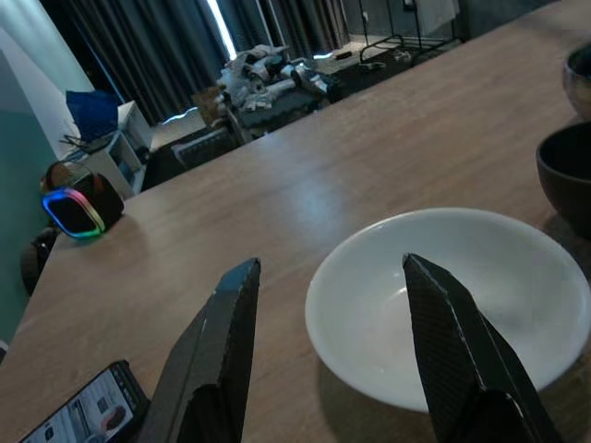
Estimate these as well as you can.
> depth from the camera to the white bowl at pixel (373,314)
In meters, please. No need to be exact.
The distance from the camera to the white bowl at pixel (373,314) comes out to 0.27 metres.
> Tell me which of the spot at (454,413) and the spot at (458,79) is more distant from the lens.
Of the spot at (454,413) and the spot at (458,79), the more distant from the viewpoint is the spot at (458,79).
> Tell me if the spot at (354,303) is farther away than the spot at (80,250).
nope
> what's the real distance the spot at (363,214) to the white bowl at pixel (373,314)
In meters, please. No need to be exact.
distance from the spot at (363,214) to the white bowl at pixel (373,314) is roughly 0.15 metres
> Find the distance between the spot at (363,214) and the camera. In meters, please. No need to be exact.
The photo places the spot at (363,214) at a depth of 0.41 metres.
